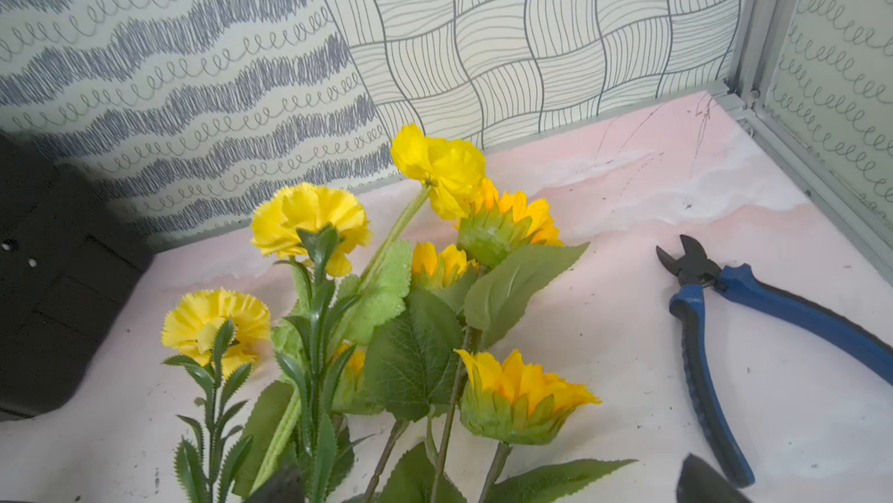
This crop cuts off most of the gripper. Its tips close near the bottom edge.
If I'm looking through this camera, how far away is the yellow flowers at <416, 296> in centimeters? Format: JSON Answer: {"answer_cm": 24.7}
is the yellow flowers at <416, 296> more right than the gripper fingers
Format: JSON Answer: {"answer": false}
